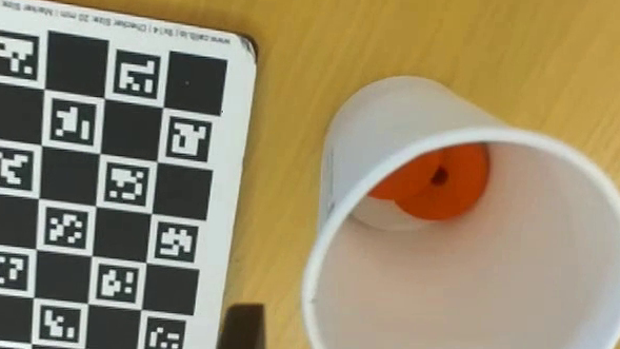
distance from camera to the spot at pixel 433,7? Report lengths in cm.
approximately 27.6 cm
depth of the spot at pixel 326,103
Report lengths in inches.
approximately 11.2 in
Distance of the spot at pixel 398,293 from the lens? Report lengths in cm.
approximately 25.8 cm
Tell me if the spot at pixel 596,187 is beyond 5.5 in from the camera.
yes
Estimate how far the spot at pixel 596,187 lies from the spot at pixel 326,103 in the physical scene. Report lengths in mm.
approximately 118 mm
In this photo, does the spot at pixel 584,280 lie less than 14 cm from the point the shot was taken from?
no
